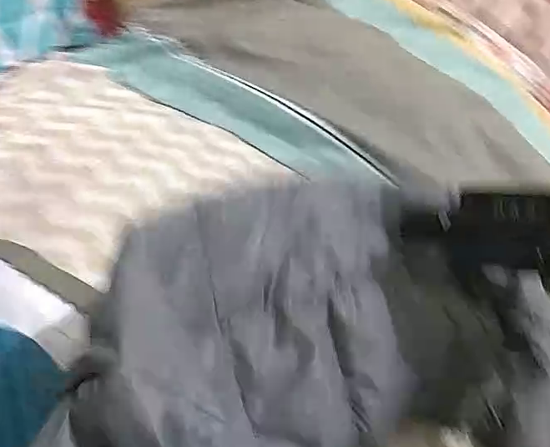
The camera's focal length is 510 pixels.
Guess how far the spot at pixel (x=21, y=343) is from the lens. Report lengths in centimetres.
About 22.2 cm.
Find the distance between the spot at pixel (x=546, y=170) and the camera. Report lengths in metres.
Around 0.663 m.
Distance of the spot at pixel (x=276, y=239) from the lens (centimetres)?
Depth: 18.8 cm.
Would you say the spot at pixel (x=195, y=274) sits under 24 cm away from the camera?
Yes.
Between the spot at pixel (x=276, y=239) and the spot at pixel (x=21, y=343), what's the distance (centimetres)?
My estimate is 13.6 cm.
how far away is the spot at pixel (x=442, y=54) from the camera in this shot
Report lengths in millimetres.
The camera is 694 mm from the spot at pixel (x=442, y=54).
